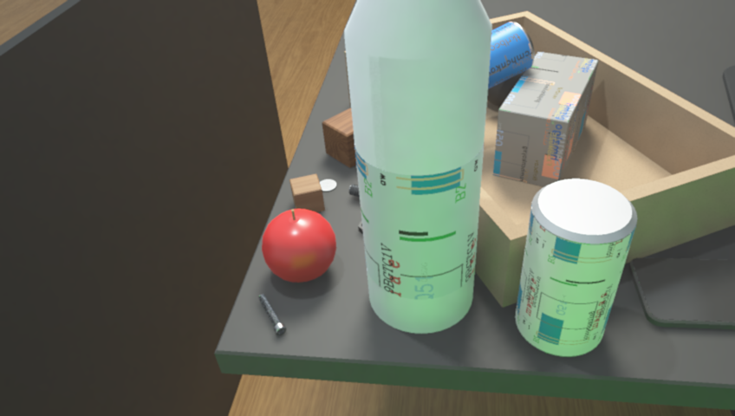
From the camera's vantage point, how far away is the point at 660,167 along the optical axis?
0.597 meters

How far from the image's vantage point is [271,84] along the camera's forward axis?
5.292 feet

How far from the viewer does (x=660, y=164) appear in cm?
59.8

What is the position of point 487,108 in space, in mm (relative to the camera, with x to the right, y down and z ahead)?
(150, -124, 714)

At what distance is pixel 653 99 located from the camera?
22.92 inches

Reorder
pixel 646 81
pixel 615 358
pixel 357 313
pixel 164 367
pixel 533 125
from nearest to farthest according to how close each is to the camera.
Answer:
pixel 615 358 < pixel 357 313 < pixel 533 125 < pixel 646 81 < pixel 164 367

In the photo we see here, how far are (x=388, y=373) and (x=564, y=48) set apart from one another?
0.464m

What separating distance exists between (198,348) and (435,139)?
0.983 meters

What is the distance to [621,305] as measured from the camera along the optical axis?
1.518 feet

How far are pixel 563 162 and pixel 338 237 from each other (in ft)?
0.785

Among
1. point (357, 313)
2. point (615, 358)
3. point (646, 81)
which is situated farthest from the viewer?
point (646, 81)

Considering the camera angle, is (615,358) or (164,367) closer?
(615,358)

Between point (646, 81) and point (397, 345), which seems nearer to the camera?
point (397, 345)

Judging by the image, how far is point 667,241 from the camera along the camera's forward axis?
1.646 feet

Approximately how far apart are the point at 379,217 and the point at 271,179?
50.35 inches

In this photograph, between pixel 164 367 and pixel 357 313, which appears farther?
pixel 164 367

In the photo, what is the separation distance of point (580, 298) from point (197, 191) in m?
0.917

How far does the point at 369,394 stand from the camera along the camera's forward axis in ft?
4.515

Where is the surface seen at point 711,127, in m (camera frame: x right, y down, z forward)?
(0.316, -0.074, 0.526)

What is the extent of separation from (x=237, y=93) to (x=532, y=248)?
109.5 centimetres

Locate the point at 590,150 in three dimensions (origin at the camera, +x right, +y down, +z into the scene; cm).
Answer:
(24.6, -6.4, 62.9)

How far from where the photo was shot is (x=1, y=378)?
25.85 inches

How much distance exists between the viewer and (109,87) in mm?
849
